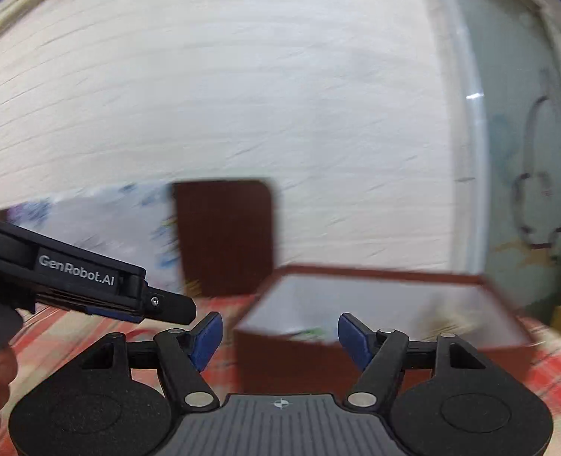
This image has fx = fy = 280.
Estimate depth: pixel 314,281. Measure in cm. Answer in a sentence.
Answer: The distance from the camera to pixel 314,281 is 35.7 centimeters.
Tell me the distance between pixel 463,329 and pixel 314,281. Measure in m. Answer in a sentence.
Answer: As the crow flies, pixel 463,329 to pixel 314,281 is 0.198 meters.
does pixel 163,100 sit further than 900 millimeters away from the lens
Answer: no
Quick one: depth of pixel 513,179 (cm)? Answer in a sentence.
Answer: The distance between the lens and pixel 513,179 is 60.2 centimeters.
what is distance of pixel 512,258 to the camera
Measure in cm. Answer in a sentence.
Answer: Pixel 512,258 lies at roughly 63.2 centimeters from the camera.
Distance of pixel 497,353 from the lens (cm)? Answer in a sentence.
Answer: From the lens, pixel 497,353 is about 13.7 centimeters away.
